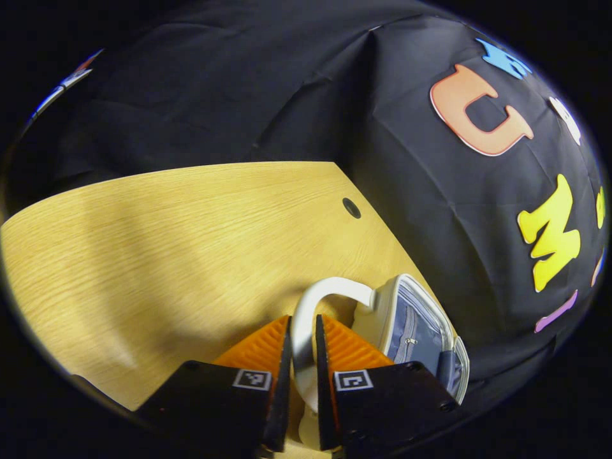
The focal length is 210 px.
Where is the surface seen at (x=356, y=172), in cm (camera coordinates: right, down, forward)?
(13.2, -17.0, 49.8)

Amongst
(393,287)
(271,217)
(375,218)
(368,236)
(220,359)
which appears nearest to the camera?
(220,359)

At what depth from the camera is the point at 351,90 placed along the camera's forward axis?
404 mm

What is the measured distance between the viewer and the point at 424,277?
0.501 meters

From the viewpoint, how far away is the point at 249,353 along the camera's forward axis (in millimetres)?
79

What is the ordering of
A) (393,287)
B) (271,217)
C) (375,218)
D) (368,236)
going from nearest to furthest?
1. (393,287)
2. (271,217)
3. (368,236)
4. (375,218)

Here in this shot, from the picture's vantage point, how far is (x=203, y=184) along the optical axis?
169 mm

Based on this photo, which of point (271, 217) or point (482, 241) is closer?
point (271, 217)

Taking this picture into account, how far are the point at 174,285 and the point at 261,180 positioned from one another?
0.169 metres

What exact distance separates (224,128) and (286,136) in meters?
0.173

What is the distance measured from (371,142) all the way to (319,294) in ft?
1.505

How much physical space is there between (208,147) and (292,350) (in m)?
0.554

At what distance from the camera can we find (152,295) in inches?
3.66

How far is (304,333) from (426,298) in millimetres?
188

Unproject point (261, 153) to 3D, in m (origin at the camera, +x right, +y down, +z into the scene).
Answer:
(-0.133, -0.254, 0.546)

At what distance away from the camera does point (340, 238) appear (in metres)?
0.282

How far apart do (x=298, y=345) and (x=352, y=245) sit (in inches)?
8.58

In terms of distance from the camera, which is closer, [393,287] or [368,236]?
[393,287]

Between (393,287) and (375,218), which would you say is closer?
(393,287)

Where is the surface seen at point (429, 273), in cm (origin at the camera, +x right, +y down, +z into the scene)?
(35.3, 14.1, 48.7)

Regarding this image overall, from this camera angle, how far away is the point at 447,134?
34.7cm

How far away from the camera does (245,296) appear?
0.141 m

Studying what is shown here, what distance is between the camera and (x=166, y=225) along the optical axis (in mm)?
126
